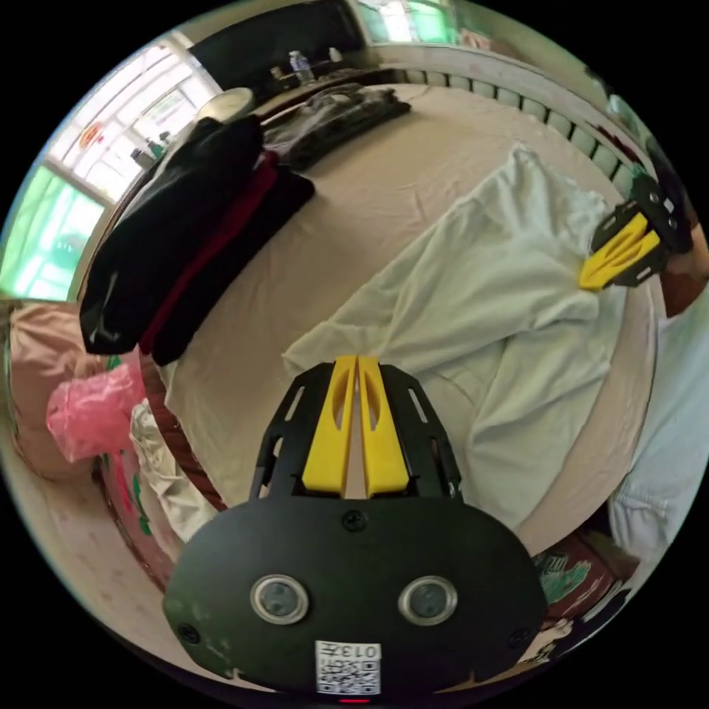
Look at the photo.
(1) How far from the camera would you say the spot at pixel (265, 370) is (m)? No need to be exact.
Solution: 0.23 meters from the camera.
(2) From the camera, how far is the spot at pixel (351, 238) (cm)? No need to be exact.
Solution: Maybe 23 centimeters.
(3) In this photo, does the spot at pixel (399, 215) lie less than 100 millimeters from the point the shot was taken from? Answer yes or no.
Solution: no
